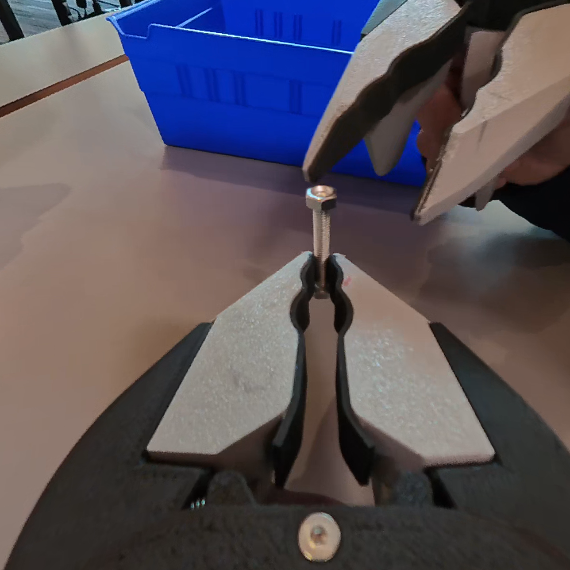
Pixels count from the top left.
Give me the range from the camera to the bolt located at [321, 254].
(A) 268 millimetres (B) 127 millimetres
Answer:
(B)
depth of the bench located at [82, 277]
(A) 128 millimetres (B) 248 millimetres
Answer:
(B)
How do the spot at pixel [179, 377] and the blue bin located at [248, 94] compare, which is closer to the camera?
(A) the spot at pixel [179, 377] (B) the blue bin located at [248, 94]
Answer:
(A)
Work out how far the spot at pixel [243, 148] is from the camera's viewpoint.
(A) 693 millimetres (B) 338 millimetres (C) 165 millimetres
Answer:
(B)
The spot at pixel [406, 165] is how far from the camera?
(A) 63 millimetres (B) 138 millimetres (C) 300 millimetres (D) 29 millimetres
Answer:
(C)
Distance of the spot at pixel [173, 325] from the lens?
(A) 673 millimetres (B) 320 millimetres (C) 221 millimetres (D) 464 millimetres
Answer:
(C)
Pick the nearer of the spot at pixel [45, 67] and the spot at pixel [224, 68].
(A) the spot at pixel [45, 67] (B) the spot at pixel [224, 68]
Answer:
(B)
